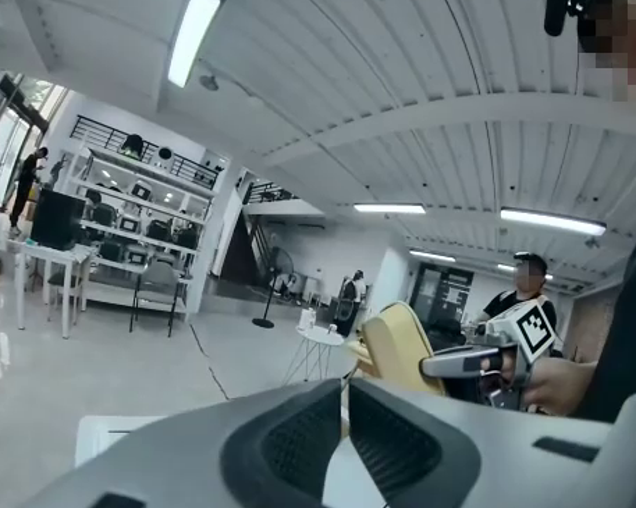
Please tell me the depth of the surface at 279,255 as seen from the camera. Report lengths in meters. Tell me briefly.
I'd say 4.84m.

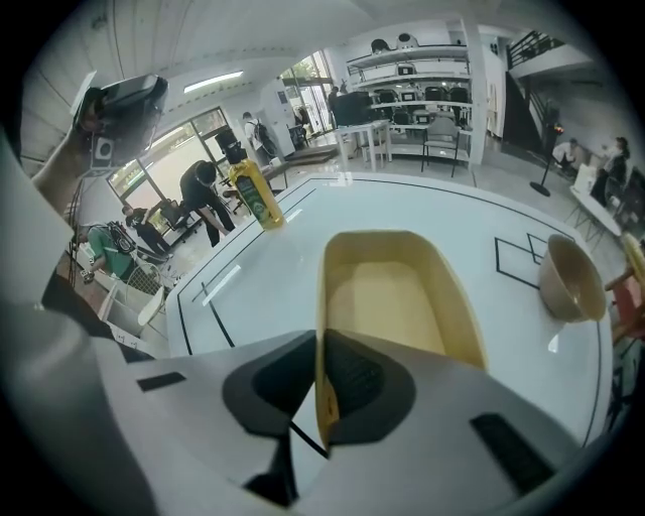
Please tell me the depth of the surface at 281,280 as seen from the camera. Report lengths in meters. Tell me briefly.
I'd say 0.22m.

